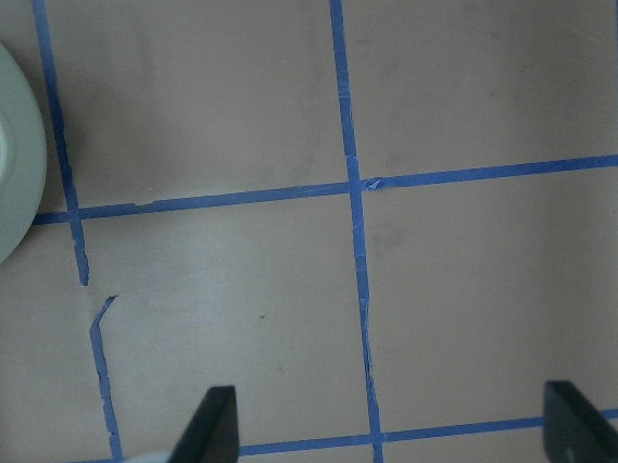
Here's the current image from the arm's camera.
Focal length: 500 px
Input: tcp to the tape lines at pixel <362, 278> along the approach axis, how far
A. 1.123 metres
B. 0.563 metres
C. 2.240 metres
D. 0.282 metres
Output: D
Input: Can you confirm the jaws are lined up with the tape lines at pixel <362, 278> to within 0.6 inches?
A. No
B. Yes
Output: A
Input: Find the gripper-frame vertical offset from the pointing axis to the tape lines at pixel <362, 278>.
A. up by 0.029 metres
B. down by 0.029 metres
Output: B
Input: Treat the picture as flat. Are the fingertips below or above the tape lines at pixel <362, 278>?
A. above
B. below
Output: B
